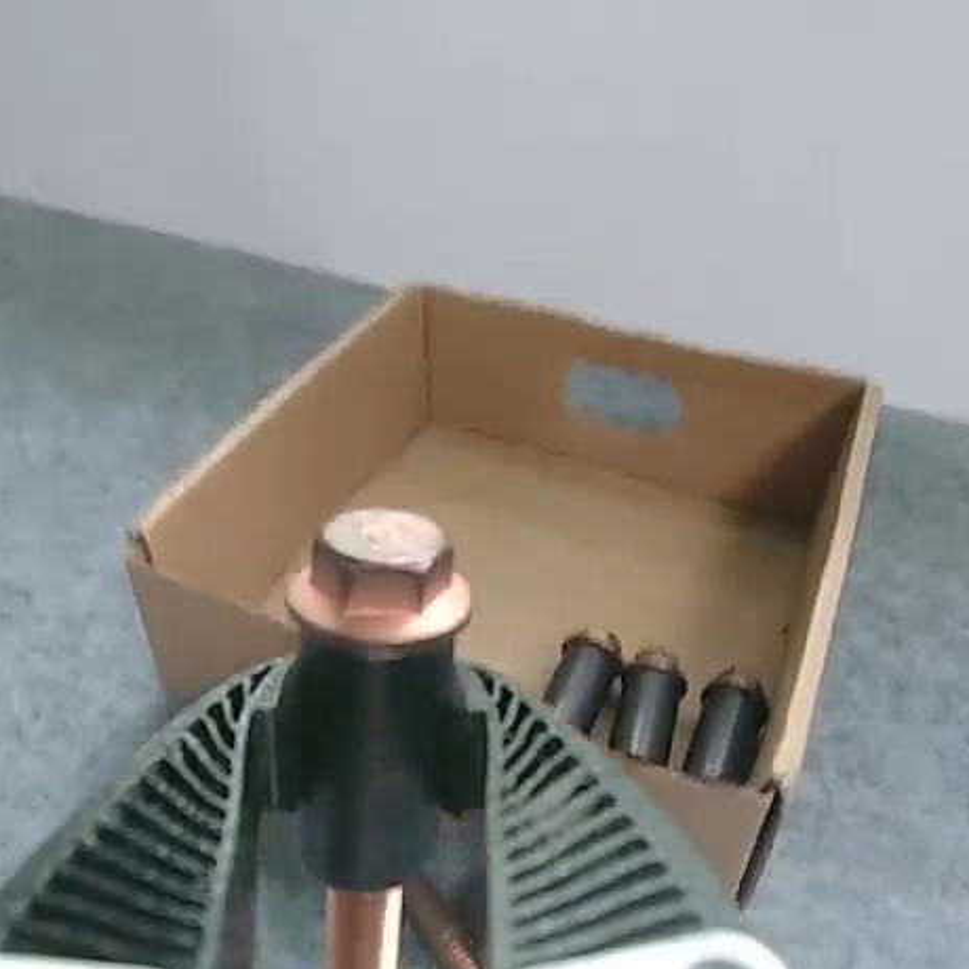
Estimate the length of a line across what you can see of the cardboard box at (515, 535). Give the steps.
Real span ≈ 18.9 cm
Endpoints: (231, 431), (824, 649)
Span in the image = √((824 − 231)² + (649 − 431)²) = 632 px
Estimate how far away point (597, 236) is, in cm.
48.5
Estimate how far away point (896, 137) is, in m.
0.408
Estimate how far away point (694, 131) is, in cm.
43.9
